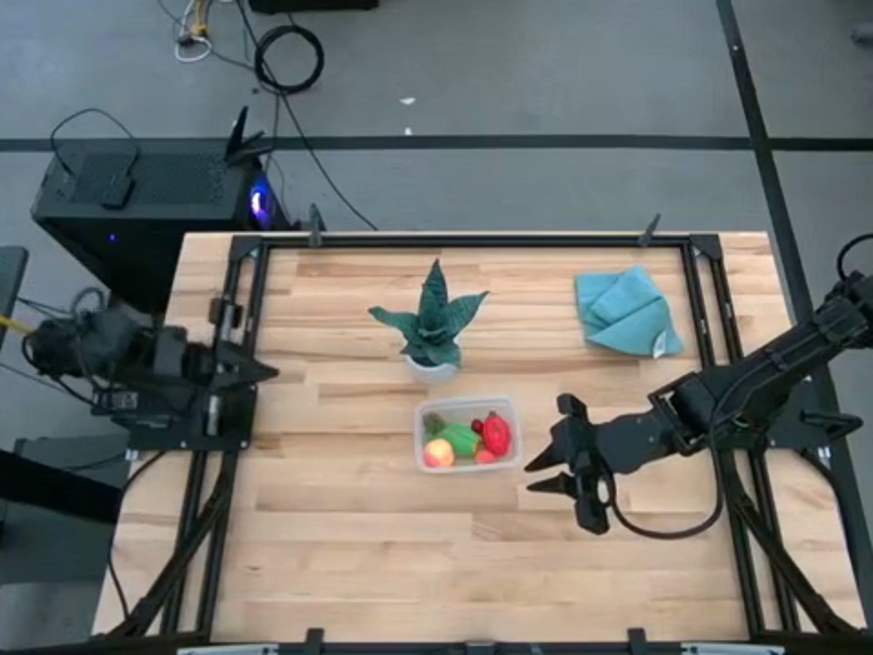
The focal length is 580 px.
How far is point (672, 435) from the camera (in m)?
0.650
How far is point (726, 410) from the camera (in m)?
0.652
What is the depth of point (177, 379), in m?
0.685
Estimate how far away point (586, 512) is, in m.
0.682
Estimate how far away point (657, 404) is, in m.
0.663
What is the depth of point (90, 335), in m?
0.683
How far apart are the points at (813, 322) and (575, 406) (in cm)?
29.6
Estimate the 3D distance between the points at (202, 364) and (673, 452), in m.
0.598
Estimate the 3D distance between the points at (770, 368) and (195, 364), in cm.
69.3
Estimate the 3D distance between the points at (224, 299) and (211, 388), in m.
0.115
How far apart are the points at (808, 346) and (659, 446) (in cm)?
21.1
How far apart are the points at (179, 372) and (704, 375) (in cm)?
61.5
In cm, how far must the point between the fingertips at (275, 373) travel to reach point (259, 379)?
2.1
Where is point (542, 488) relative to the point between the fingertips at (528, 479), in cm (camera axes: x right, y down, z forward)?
1.6, 0.3, -3.2
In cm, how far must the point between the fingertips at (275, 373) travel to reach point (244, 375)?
3.8
